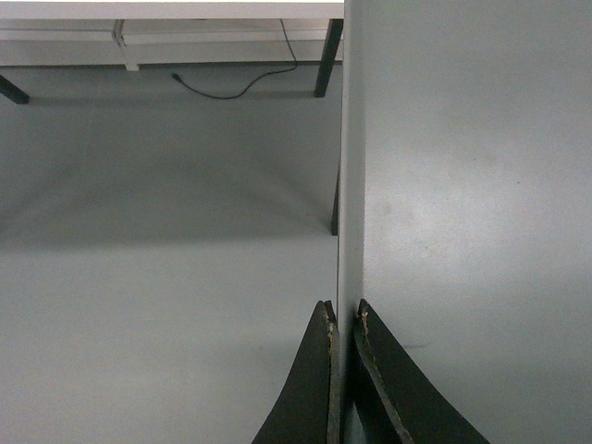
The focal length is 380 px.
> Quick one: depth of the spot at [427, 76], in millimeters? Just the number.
129
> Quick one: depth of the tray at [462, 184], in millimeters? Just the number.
118
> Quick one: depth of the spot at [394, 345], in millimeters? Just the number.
78
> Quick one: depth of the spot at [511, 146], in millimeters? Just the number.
122
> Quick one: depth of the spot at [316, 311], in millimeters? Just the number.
87
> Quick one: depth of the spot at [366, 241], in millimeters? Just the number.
112
